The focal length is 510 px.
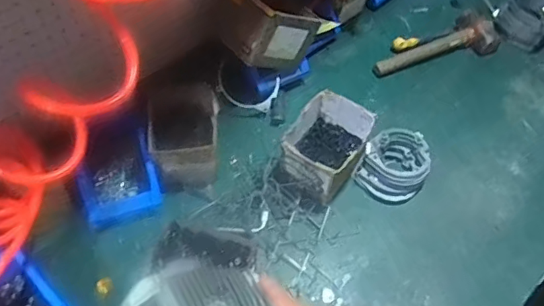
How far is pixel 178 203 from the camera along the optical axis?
84.8 centimetres

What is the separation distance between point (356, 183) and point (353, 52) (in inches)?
13.09

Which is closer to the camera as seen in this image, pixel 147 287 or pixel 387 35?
pixel 147 287

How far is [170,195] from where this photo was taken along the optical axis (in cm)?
85.3

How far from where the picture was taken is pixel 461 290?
79.3 centimetres

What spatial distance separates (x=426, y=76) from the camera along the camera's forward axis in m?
1.025

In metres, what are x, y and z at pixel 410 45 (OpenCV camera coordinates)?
(0.288, -0.225, 1.064)

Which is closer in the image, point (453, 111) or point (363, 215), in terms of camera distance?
point (363, 215)

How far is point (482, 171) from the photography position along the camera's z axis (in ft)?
3.008

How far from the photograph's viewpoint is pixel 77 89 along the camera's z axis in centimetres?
87.8

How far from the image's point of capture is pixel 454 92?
1000 millimetres

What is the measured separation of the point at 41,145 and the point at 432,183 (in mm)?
634

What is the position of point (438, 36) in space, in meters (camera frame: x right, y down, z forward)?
(0.356, -0.250, 1.089)

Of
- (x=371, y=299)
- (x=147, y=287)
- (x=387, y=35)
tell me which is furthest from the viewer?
(x=387, y=35)

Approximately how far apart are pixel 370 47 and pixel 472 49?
0.209 metres

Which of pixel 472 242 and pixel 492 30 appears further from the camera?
pixel 492 30

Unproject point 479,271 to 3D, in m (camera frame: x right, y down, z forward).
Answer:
(0.330, 0.188, 0.814)

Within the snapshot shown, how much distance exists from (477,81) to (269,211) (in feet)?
1.691

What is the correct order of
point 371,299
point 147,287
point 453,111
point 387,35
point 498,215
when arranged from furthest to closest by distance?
point 387,35
point 453,111
point 498,215
point 371,299
point 147,287

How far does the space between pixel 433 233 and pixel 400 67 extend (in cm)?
35.6

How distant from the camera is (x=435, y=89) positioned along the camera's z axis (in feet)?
3.294

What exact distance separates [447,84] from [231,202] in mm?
497

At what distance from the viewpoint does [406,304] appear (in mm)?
774
